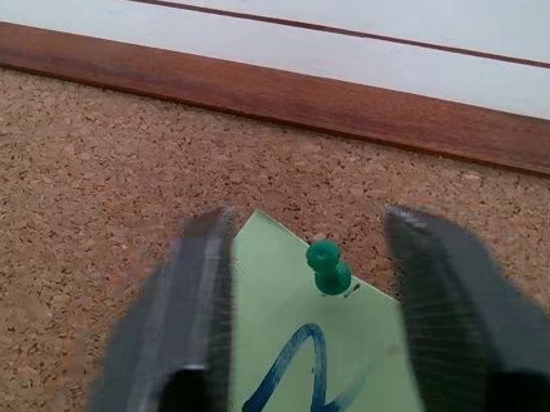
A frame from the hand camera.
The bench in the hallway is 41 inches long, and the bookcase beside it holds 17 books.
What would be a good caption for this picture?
Green pushpin and note on a corkboard
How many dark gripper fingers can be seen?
Two
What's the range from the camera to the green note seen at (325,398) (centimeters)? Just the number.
10.3
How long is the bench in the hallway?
The bench in the hallway is 41 inches long.
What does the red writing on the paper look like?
The writing on the paper is blue, not red.
